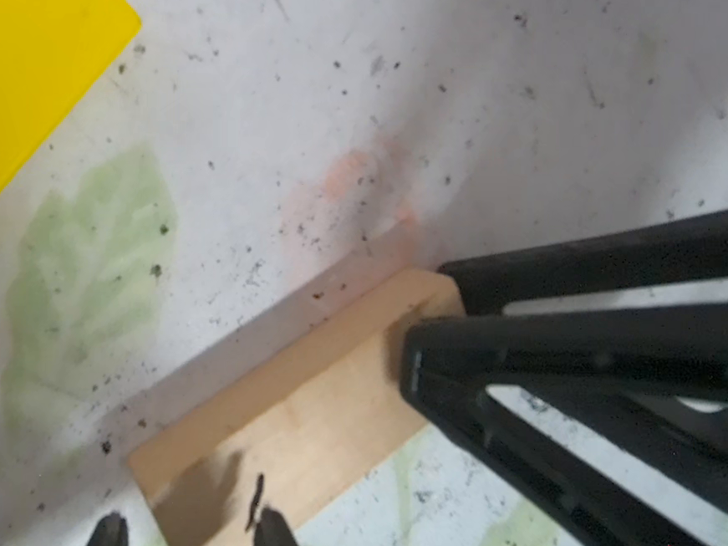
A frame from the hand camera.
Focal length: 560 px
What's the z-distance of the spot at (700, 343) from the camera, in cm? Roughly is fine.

9 cm

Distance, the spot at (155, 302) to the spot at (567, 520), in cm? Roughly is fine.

8 cm

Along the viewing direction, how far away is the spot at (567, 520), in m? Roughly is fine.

0.11 m

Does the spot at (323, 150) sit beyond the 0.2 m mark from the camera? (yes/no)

no

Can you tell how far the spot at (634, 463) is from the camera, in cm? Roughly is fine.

20 cm

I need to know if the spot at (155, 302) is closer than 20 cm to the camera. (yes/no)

yes

